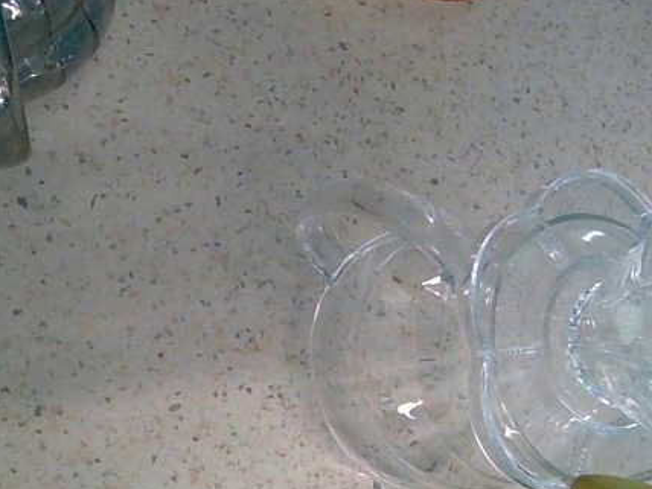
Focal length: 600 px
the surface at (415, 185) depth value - 0.278 meters
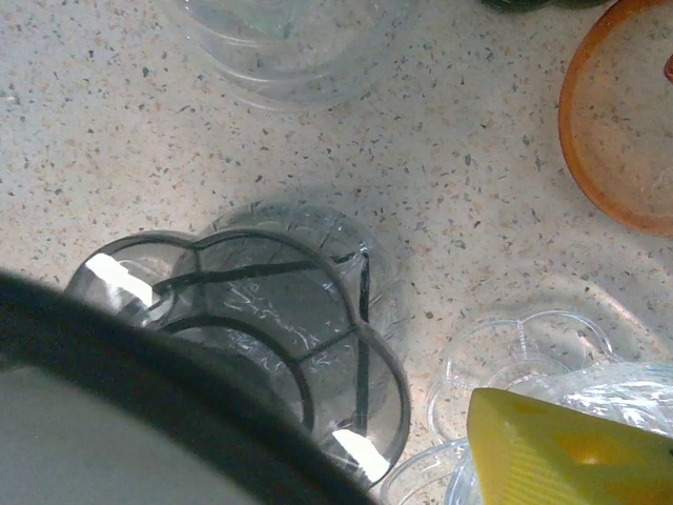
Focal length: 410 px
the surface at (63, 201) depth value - 0.205 meters
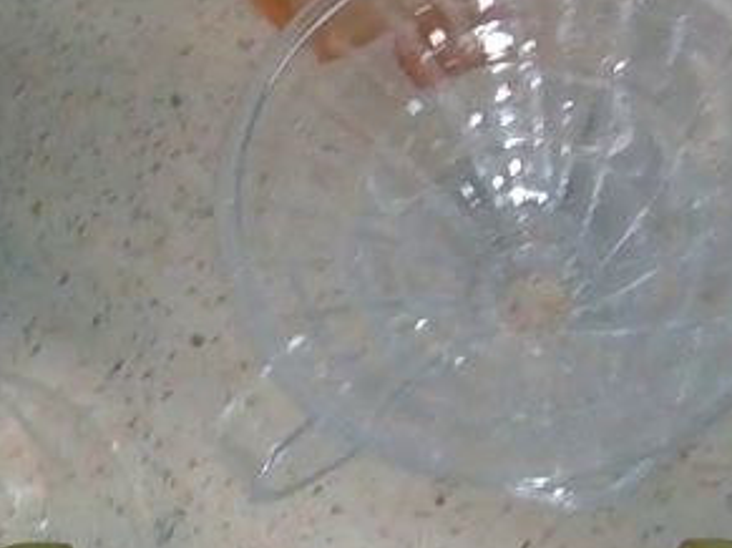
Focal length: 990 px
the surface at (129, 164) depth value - 0.286 meters
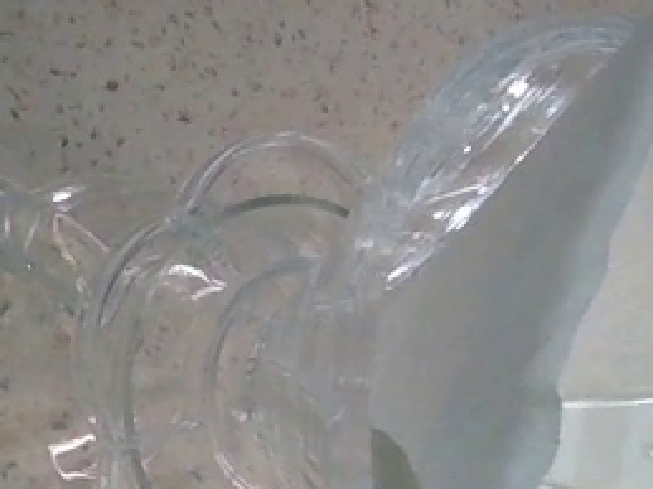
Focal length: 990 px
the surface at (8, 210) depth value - 0.257 meters
